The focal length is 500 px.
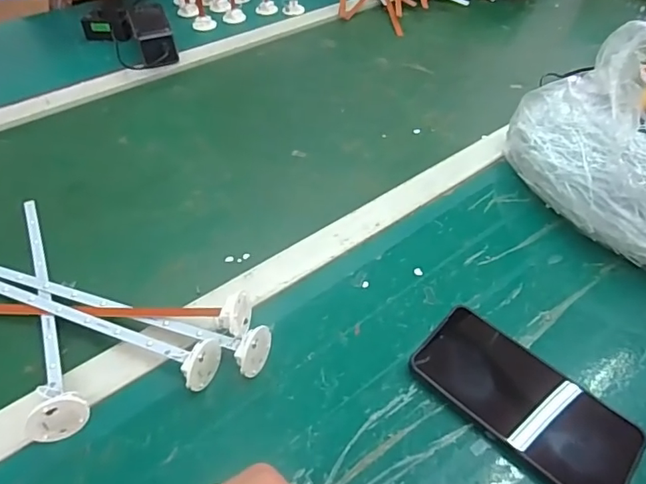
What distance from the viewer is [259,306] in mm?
457

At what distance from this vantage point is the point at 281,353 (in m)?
0.426

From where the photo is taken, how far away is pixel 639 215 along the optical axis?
444mm

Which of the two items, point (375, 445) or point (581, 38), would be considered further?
point (581, 38)

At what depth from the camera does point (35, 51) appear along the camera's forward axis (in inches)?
31.37

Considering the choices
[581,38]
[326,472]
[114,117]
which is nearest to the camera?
[326,472]

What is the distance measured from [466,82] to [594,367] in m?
0.466

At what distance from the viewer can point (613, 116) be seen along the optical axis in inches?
19.24

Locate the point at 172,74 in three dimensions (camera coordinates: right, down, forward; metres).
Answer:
(-0.224, -0.250, 0.743)

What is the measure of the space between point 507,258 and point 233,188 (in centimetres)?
30.7

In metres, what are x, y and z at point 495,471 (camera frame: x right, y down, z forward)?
(0.121, 0.159, 0.363)

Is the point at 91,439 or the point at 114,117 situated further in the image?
the point at 114,117

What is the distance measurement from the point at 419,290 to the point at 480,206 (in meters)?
0.133

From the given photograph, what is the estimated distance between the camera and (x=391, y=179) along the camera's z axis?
1.876ft

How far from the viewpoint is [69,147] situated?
2.079 feet

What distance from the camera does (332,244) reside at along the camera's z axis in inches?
19.80

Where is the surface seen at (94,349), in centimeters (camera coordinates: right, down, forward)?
(-19.3, 8.9, 44.7)

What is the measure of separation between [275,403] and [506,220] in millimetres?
296

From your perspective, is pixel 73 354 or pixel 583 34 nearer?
pixel 73 354

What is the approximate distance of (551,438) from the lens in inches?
14.63

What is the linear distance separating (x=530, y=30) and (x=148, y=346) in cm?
80.6

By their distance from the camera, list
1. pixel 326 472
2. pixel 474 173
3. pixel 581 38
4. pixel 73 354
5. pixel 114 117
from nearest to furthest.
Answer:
pixel 326 472 → pixel 73 354 → pixel 474 173 → pixel 114 117 → pixel 581 38

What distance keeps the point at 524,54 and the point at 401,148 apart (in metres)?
0.340
